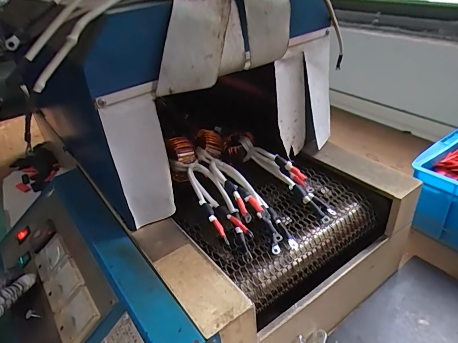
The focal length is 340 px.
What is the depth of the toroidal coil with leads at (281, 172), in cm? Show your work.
Edges: (229, 135), (336, 215)
Actual size ≈ 25.4 cm
Apparent size = √((336 − 229)² + (215 − 135)²) = 134 px
Distance = focal length × actual size ÷ apparent size = 340 × 25.4 ÷ 134 = 64.4 cm
